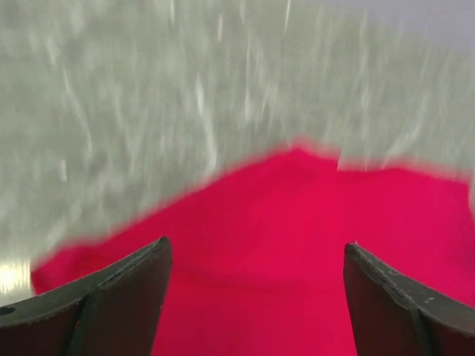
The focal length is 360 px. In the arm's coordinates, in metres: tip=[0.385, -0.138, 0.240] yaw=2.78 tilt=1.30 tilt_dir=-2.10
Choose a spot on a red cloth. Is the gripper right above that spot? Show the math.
Red cloth: pixel (254, 347)
Where the gripper would land: (138, 300)
Gap right in the image ≈ 0.121 m
Gap up in the image ≈ -0.039 m
Image right, in the arm's axes = (cos(yaw), sin(yaw)) = (cos(2.78), sin(2.78)) = (-0.935, 0.354)
Image up, in the arm's axes = (-sin(yaw), cos(yaw)) = (-0.354, -0.935)
Move = gap right × image right + gap up × image up = 0.121 × (-0.935, 0.354) + (-0.039) × (-0.354, -0.935) = (-0.099, 0.079) m
New position = tip + move = (0.385, -0.138) + (-0.099, 0.079) = (0.286, -0.059) m
Distance to move = √((-0.099)² + 0.079²) = 0.127 m
Lined up (within 0.02 m)? 0.127 ≥ 0.02, so no
